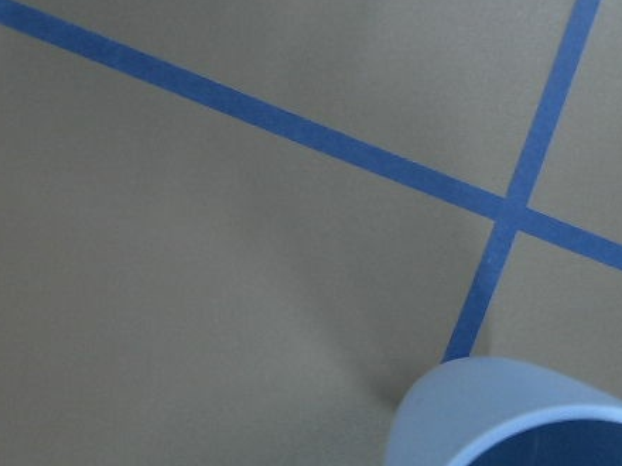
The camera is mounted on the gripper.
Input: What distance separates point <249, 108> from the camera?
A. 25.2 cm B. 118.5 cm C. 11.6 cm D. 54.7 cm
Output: A
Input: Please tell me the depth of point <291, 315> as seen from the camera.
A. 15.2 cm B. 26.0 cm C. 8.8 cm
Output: B
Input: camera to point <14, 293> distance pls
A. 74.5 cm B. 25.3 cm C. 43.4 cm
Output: B
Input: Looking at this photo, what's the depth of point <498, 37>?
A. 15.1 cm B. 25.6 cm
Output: B
